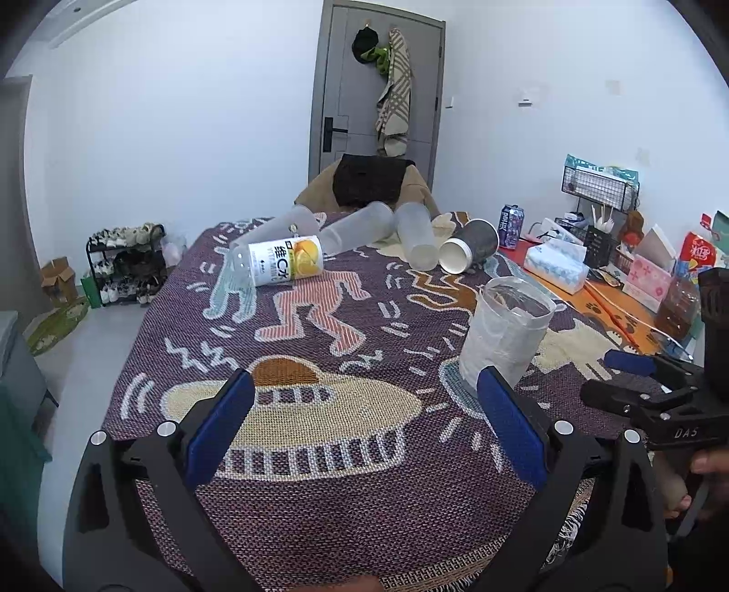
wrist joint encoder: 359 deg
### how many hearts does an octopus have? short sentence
An octopus has three hearts.

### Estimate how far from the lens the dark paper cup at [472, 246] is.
Around 46.9 cm.

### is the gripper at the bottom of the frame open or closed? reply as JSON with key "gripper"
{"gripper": "open"}

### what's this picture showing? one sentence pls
A gripper with blue pads faces a table covered in a patterned purple cloth with cups and a bottle on it, in a white-walled room with a grey door.

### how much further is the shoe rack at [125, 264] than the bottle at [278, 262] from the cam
Around 99.7 cm.

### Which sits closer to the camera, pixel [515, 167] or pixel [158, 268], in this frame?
Pixel [515, 167].

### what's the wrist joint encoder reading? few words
359 degrees

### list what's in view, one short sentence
Several cups, a bottle with a yellow and white label, a patterned cloth, a blue can, tissues, a shoe rack and a door.

